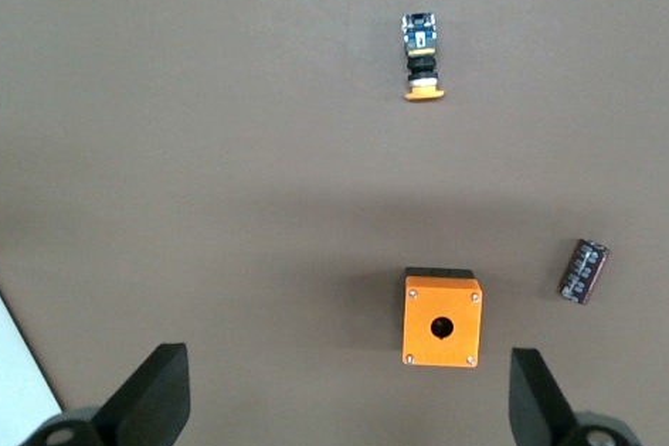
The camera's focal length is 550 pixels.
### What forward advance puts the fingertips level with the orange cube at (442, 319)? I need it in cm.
35.1 centimetres.

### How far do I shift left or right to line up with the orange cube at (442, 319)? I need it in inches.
Right 2.5 inches.

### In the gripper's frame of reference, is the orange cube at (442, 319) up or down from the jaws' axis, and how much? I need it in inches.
Down 5.2 inches.

